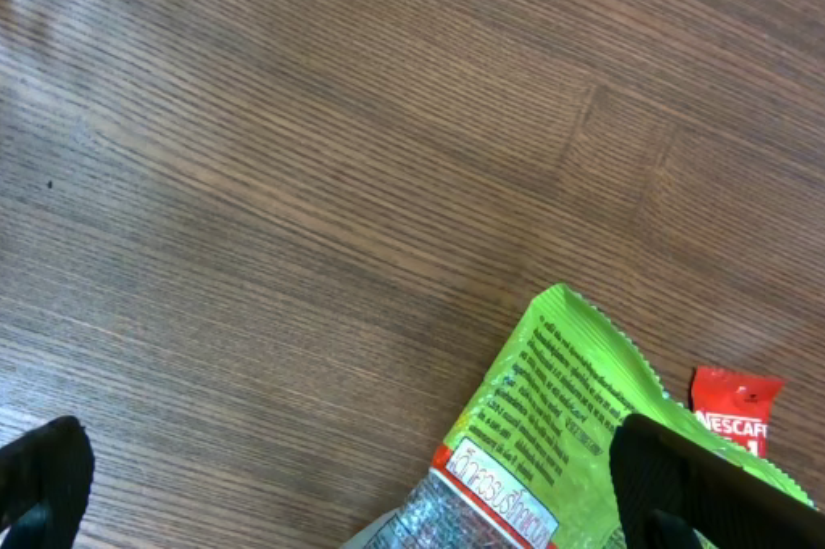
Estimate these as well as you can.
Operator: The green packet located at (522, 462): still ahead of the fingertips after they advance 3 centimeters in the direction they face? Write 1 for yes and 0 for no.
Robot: 1
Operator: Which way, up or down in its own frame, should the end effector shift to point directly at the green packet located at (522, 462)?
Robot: down
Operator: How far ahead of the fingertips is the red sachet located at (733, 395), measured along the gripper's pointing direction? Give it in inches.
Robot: 3.5 inches
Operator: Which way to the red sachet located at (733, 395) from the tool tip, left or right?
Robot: right
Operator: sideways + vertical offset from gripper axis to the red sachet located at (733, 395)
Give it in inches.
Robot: right by 5.8 inches, down by 2.5 inches
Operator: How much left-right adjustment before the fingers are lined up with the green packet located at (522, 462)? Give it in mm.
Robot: right by 55 millimeters
